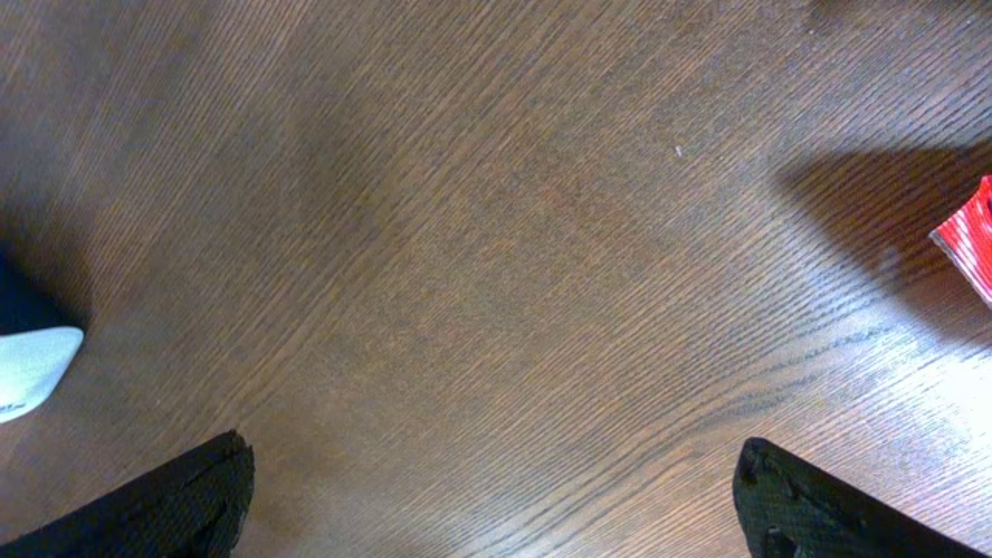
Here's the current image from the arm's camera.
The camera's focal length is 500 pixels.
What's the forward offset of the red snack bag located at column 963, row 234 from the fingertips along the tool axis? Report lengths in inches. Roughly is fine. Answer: 3
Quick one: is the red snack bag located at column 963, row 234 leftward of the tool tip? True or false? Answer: false
